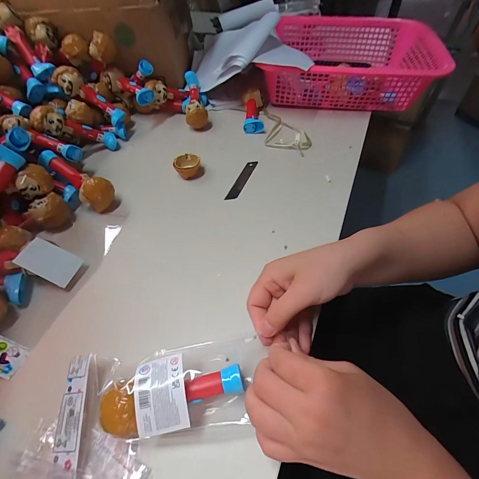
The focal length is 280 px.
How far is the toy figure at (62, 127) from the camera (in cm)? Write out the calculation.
Endpoints: (30, 113), (119, 147)
Real size: about 16.4 cm
Apparent size = sqrt((119 - 30)^2 + (147 - 113)^2) = 95 px
Distance from the camera = focal length * real size / apparent size = 280 * 16.4 / 95 = 48.3 cm
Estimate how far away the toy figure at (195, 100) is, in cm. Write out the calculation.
Endpoints: (192, 71), (198, 130)
Real size: about 11.7 cm
Apparent size = sqrt((198 - 192)^2 + (130 - 71)^2) = 59 px
Distance from the camera = focal length * real size / apparent size = 280 * 11.7 / 59 = 55.5 cm
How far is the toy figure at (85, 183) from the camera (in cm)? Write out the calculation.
Endpoints: (40, 154), (113, 204)
Real size: about 13.3 cm
Apparent size = sqrt((113 - 40)^2 + (204 - 154)^2) = 88 px
Distance from the camera = focal length * real size / apparent size = 280 * 13.3 / 88 = 42.3 cm
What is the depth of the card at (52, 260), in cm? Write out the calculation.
Endpoints: (23, 248), (75, 275)
Real size: about 7.0 cm
Apparent size = sqrt((75 - 23)^2 + (275 - 248)^2) = 59 px
Distance from the camera = focal length * real size / apparent size = 280 * 7.0 / 59 = 33.2 cm
